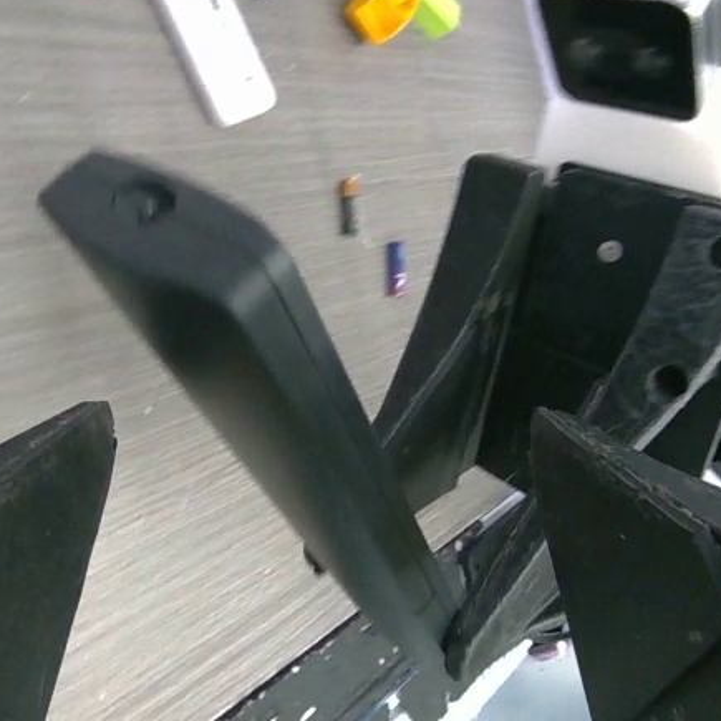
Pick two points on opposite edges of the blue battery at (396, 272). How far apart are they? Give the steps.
True size ≈ 4.3 cm
Edge pixels: (396, 241), (396, 295)
Size in the image = 295 - 241 = 54 px
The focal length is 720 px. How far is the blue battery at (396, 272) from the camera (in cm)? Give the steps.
Depth = focal length · true size / size in the image = 720 · 4.3 / 54 = 57.3 cm
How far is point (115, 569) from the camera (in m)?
0.360
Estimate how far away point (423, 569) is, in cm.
13.6
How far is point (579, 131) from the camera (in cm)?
20.1
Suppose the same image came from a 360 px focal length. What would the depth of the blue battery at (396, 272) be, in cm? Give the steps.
Depth = focal length · true size / size in the image = 360 · 4.3 / 54 = 28.7 cm
